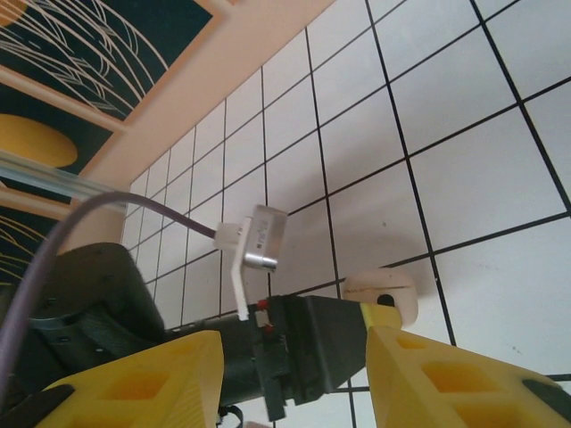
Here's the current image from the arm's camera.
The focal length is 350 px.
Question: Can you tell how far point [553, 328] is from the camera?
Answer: 22.7 cm

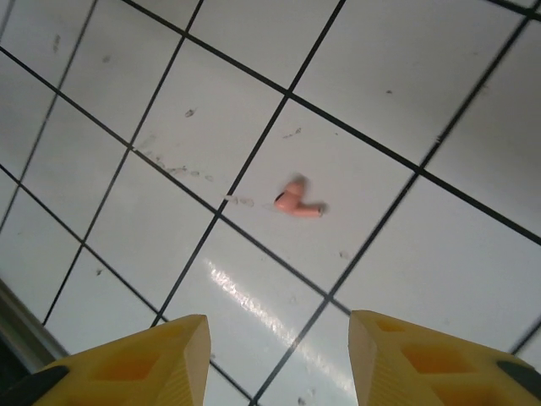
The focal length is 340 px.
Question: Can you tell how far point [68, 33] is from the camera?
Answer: 29.9 cm

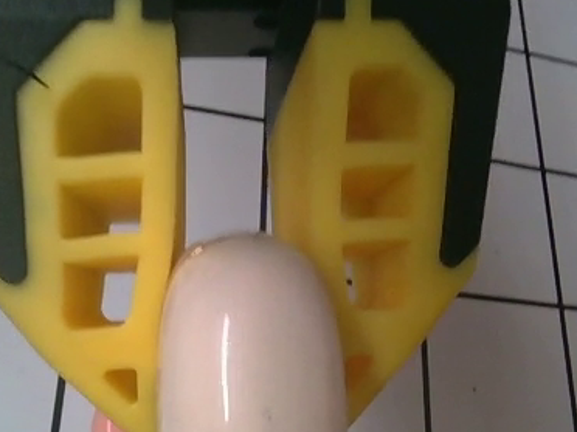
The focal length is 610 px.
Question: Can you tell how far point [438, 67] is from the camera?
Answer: 8.5 cm

